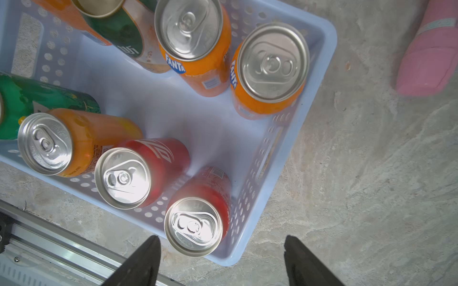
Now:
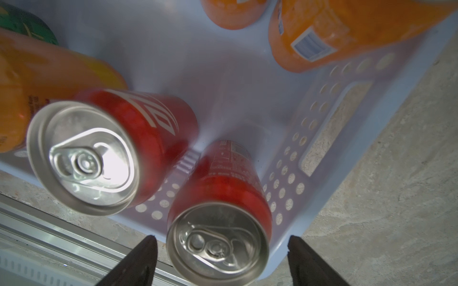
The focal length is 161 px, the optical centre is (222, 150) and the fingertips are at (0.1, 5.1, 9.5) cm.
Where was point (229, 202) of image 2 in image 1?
[199, 197]
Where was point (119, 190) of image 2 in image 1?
[139, 194]
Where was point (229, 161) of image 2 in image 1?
[205, 177]
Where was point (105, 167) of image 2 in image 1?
[133, 180]
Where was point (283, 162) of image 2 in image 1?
[249, 180]
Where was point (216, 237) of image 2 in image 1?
[193, 219]
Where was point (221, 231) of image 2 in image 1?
[196, 215]
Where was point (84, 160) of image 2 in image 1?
[122, 177]
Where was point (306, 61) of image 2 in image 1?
[249, 116]
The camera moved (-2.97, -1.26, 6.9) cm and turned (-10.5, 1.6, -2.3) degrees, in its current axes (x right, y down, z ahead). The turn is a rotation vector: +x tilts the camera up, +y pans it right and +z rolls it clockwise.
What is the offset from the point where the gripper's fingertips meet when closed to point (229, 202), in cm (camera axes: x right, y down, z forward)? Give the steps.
Match in image 1: (199, 197)
Lens distortion: small
Corrected for the turn = (199, 197) rotated by (10.5, -1.6, 2.3) degrees = (194, 165)
Shift in y = 165 - 202 = -37 px
Pixels from centre = 165 - 150 = 15 px
Depth = (focal length × move down - pixels from centre × move ahead) / shift = (161 × (-1.26) - 15 × 6.9) / (-37) = (-202.86 - 103.5) / (-37) = -306.36 / (-37) = 8.3 cm
Right of the camera ≈ 0.4 cm
Down from the camera ≈ 2.5 cm
From the fingertips = (right, down, depth) - fingertips = (0.4, 2.5, 8.3) - (0.1, 5.1, 9.5) = (0.3, -2.6, -1.2) cm
Between the fingers? no
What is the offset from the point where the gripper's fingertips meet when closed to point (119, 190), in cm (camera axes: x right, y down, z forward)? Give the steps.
Match in image 1: (139, 194)
Lens distortion: small, but non-square pixels can throw off triangulation
Depth ≈ 8.1 cm
Right of the camera = (x - centre x) × depth / focal length = (119 - 222) × 8.1 / 161 = -5.2 cm
Down from the camera = (y - centre y) × depth / focal length = (190 - 150) × 8.1 / 161 = 2.0 cm
From the fingertips = (right, down, depth) - fingertips = (-5.2, 2.0, 8.1) - (0.1, 5.1, 9.5) = (-5.3, -3.1, -1.4) cm
Between the fingers? no
